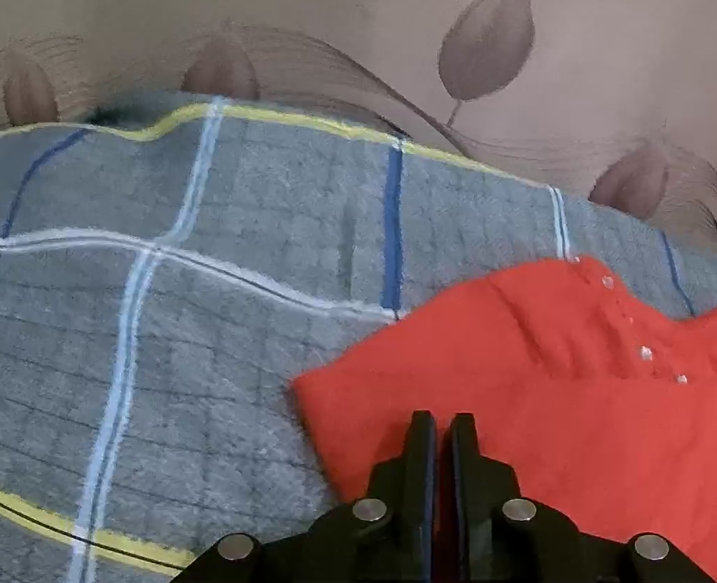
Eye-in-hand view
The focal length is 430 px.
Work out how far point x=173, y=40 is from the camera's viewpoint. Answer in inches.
8.3 inches

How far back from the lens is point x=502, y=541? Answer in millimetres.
68 millimetres

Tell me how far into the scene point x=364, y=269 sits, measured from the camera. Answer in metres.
0.192 metres

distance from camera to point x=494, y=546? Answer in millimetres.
67 millimetres

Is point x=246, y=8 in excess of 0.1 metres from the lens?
Yep

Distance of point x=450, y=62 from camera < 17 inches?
Yep

